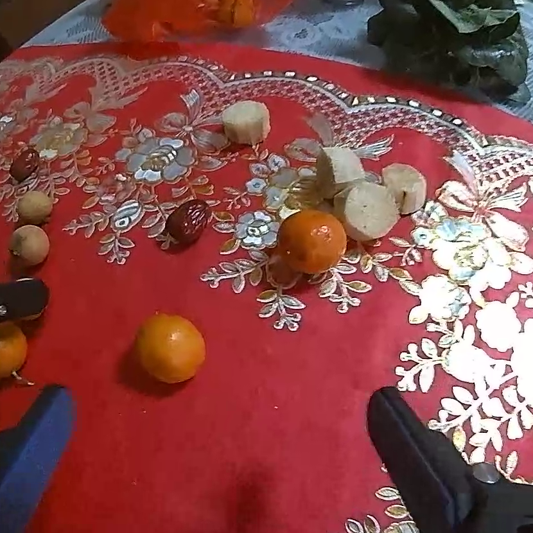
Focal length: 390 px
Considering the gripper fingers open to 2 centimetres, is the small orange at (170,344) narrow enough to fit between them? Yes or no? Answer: No
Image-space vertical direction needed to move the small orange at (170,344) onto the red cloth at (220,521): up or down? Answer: Down
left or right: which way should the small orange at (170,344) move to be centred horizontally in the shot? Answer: Right
